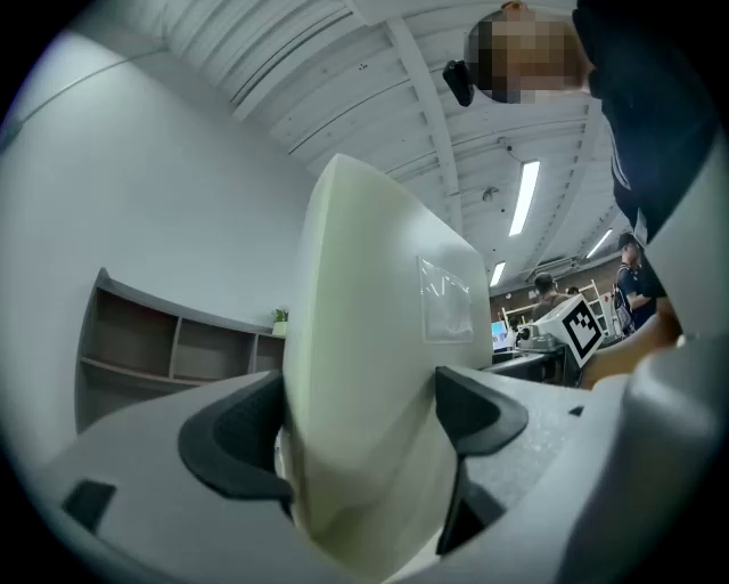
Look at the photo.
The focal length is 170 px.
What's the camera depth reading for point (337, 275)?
8.1 cm
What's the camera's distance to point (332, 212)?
8.7 cm
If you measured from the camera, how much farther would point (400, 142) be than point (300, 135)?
18.5 cm
